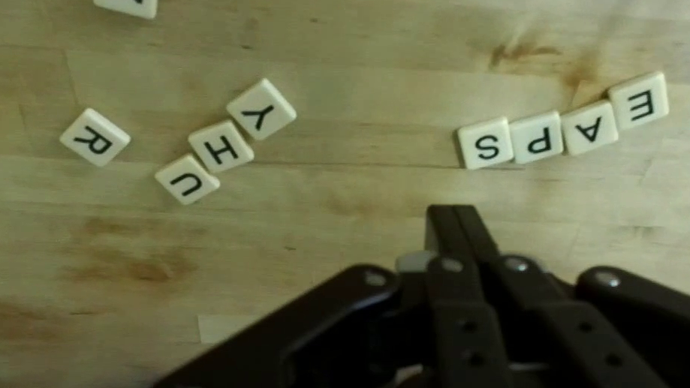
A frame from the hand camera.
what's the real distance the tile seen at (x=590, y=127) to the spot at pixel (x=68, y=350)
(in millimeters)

276 millimeters

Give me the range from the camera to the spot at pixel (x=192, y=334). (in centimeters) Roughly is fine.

29 centimeters

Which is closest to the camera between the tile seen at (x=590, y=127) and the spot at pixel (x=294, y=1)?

The spot at pixel (x=294, y=1)

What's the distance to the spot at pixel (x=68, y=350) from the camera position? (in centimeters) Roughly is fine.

29 centimeters

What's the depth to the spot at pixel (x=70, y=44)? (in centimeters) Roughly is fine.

19 centimeters

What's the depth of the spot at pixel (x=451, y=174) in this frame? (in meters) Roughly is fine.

0.22 meters

